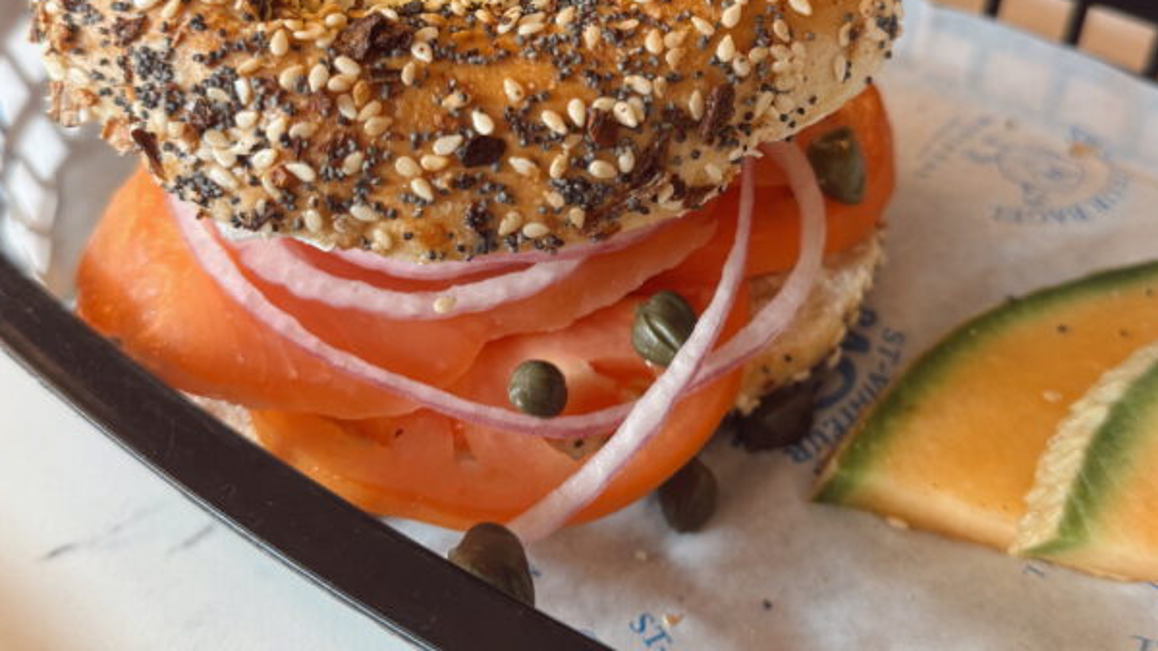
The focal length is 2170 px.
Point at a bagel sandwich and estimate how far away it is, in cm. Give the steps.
Pixel: (483, 128)
Edges: (49, 68), (892, 174)
Size in the image = √((892 − 49)² + (174 − 68)²) = 850 px
Physical size ≈ 11.0 cm
Distance = focal length × physical size ÷ size in the image = 2170 × 11.0 ÷ 850 = 28.1 cm
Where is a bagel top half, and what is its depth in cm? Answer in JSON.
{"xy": [446, 68], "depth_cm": 26.7}
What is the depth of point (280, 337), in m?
0.281
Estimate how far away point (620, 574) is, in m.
0.278
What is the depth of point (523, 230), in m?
0.267
